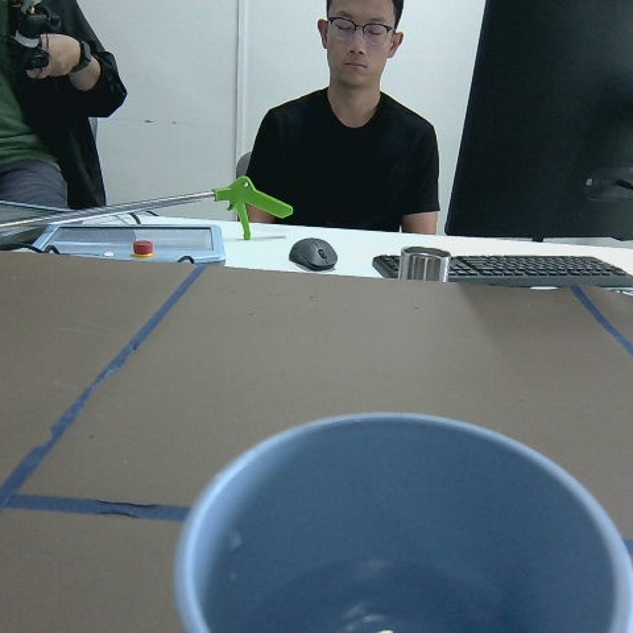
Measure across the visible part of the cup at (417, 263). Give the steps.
Real span: about 5.5 cm
Endpoints: (400, 262), (449, 265)
Span in pixels = sqrt((449 - 400)^2 + (265 - 262)^2) = 49 px
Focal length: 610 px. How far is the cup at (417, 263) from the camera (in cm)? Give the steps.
Depth = focal length * real span / span in pixels = 610 * 5.5 / 49 = 68.5 cm
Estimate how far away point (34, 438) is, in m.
0.335
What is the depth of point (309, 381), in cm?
42.1
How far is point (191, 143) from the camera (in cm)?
247.2
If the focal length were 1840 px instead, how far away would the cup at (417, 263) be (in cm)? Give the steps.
Depth = focal length * real span / span in pixels = 1840 * 5.5 / 49 = 206.5 cm
